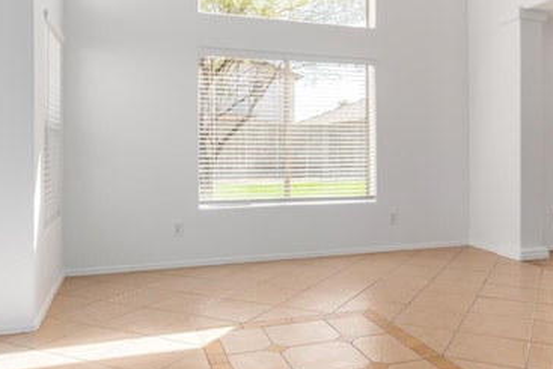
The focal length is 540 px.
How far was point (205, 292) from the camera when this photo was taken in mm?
4269

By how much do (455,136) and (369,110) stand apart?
103 cm

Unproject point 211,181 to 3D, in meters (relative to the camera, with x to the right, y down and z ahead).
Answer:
(-0.59, -0.04, 5.20)

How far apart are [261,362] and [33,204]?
5.61 ft

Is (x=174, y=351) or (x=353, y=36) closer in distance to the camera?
(x=174, y=351)

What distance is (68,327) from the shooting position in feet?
11.7

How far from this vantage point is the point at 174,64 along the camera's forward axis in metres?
4.98

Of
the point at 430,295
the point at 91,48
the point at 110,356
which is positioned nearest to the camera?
the point at 110,356

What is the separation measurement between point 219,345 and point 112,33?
2.98 metres

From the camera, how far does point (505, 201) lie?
5254 millimetres

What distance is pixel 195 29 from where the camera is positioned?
500cm

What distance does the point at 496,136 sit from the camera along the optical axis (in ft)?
17.5

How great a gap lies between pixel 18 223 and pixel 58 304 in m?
0.85

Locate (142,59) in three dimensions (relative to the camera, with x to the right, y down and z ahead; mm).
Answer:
(-1166, -1109, 4899)

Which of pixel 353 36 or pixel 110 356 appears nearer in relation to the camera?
pixel 110 356

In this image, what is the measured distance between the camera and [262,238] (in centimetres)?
531

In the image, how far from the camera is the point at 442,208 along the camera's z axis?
5780 millimetres

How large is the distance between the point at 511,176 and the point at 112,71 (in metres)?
3.84

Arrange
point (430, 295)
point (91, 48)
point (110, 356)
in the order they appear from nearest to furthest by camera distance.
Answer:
point (110, 356) → point (430, 295) → point (91, 48)

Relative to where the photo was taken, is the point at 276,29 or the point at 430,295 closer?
the point at 430,295

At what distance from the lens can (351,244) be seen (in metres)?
5.55

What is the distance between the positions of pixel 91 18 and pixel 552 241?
4.98m

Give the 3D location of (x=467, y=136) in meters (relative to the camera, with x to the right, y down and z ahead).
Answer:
(2.12, -0.53, 5.79)
